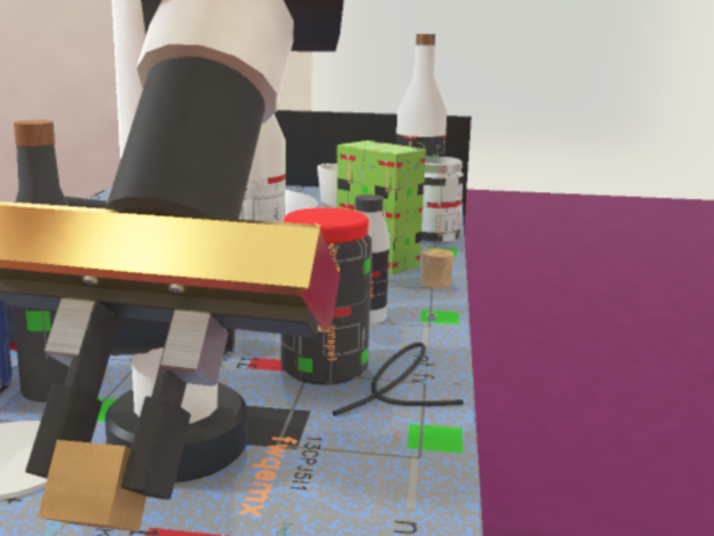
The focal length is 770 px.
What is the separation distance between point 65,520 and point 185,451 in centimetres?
28.8

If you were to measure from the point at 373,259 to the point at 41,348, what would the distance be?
1.125 feet

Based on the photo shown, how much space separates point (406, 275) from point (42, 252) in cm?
74.9

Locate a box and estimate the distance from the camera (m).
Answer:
(396, 187), 0.973 m

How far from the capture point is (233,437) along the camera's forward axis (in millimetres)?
558

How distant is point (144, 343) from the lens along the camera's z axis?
1.715 feet

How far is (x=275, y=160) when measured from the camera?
2.745 feet

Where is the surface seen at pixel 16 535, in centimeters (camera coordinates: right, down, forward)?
(-21.2, 16.6, 48.2)

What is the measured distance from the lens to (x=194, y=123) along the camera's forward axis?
0.291 m

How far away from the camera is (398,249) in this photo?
100.3 centimetres

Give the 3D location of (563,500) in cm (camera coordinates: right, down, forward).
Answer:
(48.5, 54.6, 185.0)

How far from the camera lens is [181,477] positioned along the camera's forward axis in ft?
1.764

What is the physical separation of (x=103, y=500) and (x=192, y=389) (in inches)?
11.72

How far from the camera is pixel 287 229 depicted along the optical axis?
0.269m

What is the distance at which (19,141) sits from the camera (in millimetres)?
600
